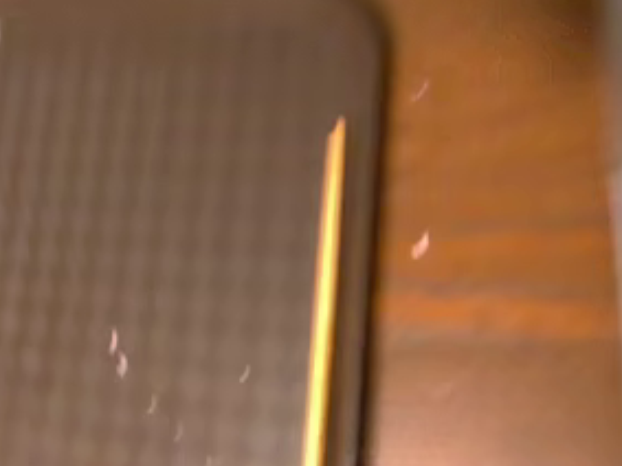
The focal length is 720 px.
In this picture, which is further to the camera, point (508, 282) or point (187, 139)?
point (187, 139)

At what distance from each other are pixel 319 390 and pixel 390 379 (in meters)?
0.030

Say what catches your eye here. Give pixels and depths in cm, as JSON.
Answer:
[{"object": "chopstick", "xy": [324, 302], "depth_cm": 31.0}]

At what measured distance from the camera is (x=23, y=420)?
353 mm

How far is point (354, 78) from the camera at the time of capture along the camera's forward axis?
1.036 feet

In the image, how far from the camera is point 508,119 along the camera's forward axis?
296mm

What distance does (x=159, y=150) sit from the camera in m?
0.345

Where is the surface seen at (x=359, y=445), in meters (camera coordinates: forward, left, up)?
(0.302, -0.020, -0.087)

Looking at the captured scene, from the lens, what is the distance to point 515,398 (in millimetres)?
284

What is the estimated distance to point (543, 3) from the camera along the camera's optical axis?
11.66 inches

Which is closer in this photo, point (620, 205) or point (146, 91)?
point (620, 205)

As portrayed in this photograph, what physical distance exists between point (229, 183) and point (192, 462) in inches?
4.93

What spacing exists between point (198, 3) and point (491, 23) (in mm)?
143

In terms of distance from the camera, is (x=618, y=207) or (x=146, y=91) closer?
(x=618, y=207)

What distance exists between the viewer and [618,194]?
280 millimetres

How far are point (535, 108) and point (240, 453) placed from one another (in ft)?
0.632

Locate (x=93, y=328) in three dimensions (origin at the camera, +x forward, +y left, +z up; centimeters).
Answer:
(34.6, 10.5, -4.6)

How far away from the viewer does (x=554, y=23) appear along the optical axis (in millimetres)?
294
